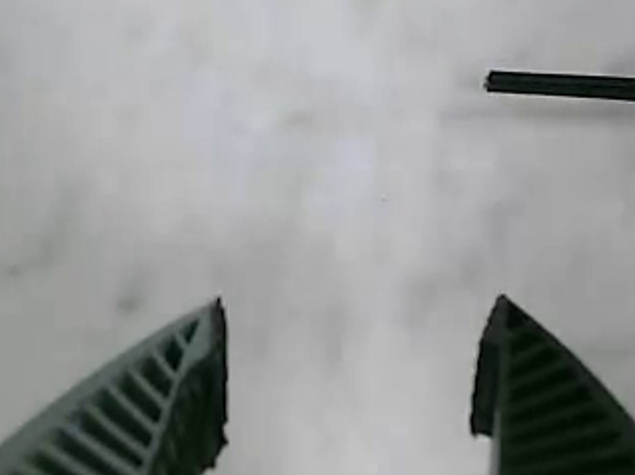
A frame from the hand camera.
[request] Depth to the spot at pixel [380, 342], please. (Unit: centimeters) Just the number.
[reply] 16.7
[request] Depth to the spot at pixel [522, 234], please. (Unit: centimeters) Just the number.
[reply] 16.8
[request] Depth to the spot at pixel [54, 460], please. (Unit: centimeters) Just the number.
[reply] 9.5
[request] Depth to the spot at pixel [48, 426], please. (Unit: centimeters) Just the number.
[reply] 9.9
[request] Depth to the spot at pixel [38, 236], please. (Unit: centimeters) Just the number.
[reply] 17.6
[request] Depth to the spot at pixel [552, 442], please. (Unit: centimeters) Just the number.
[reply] 10.2
